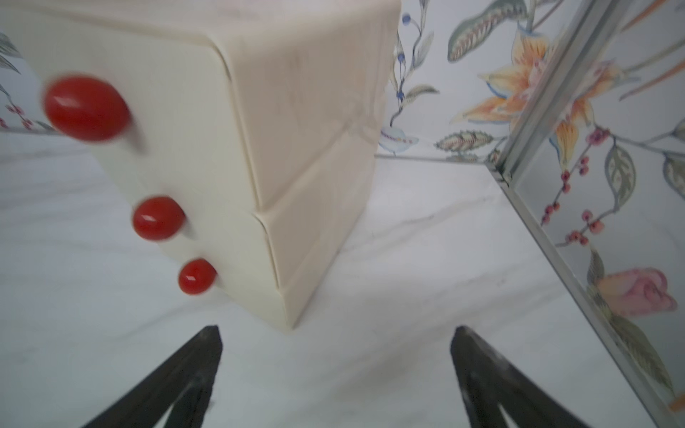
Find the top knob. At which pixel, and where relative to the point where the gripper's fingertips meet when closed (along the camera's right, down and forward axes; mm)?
(87, 107), offset (-116, -93, 16)

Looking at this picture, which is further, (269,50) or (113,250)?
(113,250)

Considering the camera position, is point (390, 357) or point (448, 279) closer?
point (390, 357)

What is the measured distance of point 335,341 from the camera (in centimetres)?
22.3

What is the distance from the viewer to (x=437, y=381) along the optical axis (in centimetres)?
20.4

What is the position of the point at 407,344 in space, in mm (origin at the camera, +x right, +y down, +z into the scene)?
(68, 121, 224)

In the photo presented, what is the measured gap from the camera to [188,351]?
7.9 centimetres

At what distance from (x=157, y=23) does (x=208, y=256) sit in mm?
162

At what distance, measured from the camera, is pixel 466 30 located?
0.362 metres

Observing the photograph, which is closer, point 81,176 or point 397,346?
point 397,346

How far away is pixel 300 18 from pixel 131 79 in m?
0.082

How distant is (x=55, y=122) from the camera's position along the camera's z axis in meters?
0.111

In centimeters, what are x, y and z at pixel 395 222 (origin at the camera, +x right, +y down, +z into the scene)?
(8.5, 2.2, 33.3)

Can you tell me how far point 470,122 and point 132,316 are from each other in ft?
1.832

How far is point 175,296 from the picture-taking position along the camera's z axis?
25.0cm

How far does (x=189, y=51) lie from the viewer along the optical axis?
8.4cm

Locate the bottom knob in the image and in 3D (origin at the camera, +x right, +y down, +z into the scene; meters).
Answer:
[197, 276], at (-0.119, 0.058, 0.208)

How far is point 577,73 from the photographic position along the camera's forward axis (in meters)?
0.349

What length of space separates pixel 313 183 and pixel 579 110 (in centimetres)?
43.6
